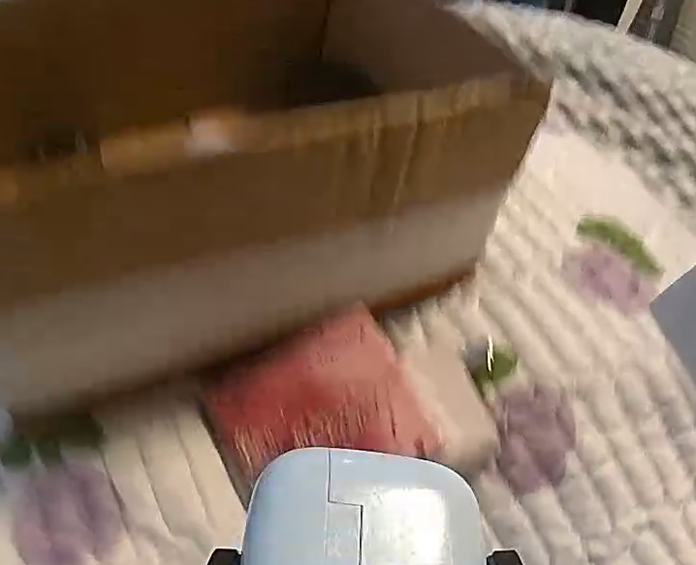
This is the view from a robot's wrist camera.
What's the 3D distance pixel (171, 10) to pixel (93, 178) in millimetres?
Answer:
199 millimeters
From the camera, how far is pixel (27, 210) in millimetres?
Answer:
135 millimeters
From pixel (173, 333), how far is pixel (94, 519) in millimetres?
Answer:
74 millimeters
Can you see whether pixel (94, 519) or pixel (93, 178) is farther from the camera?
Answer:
pixel (94, 519)
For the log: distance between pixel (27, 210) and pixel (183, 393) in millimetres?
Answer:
112 millimeters
